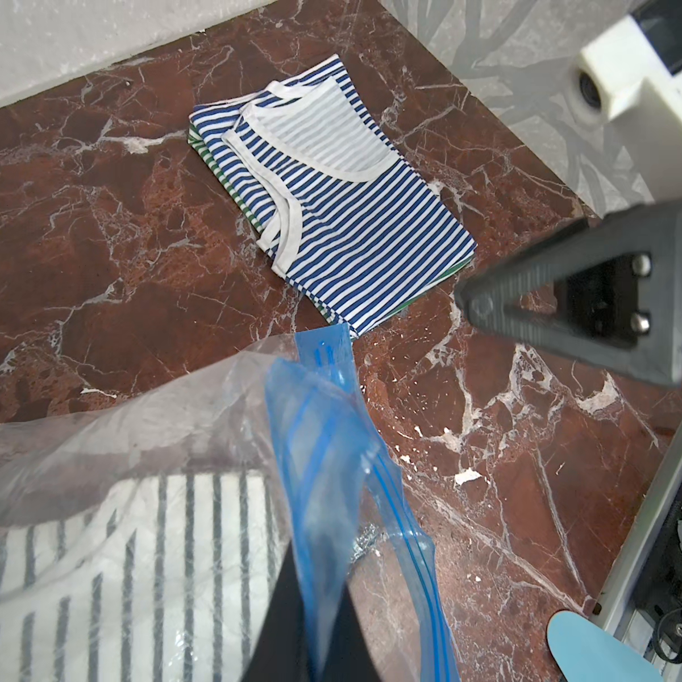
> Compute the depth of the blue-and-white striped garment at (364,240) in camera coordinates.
39.8 centimetres.
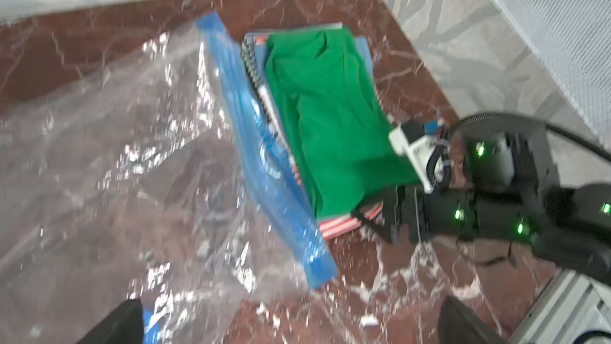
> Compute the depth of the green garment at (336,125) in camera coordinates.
45.9 centimetres.
